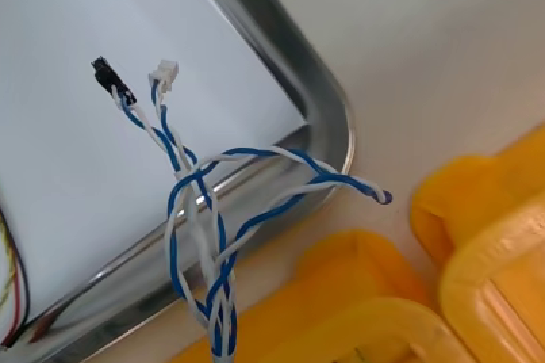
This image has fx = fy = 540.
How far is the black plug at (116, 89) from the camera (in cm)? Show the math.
Real size ≈ 2.3 cm
Edge pixels: (94, 61), (129, 105)
Apparent size = sqrt((129 - 94)^2 + (105 - 61)^2) = 56 px
Depth = focal length * real size / apparent size = 540 * 2.3 / 56 = 22.2 cm
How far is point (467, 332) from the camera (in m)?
0.183
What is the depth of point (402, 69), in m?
0.226
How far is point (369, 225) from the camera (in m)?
0.247
